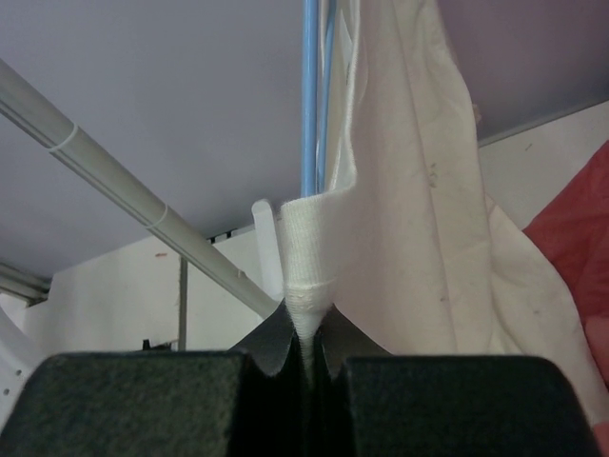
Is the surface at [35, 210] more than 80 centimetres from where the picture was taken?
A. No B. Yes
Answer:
A
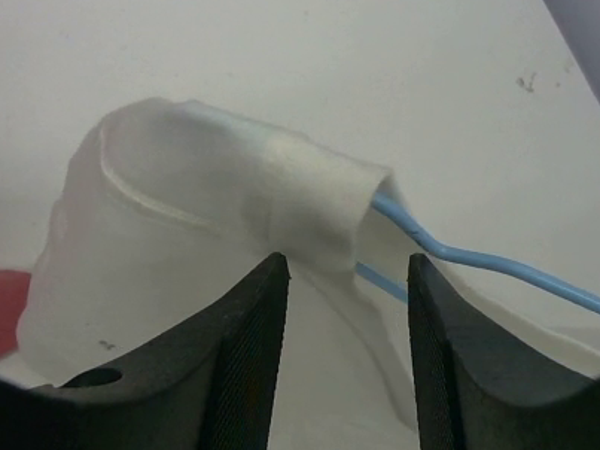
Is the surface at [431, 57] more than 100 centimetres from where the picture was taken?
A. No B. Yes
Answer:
A
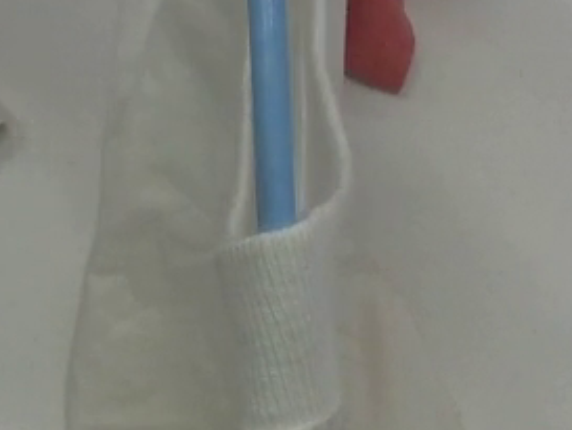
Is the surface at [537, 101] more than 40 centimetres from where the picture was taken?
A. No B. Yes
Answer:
B
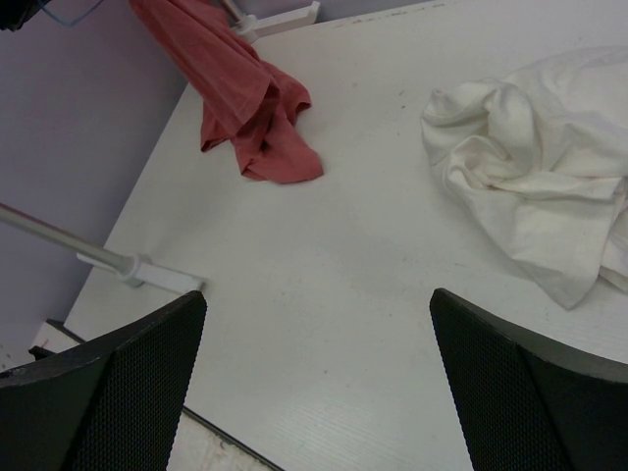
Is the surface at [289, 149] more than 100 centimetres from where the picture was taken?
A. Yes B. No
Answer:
B
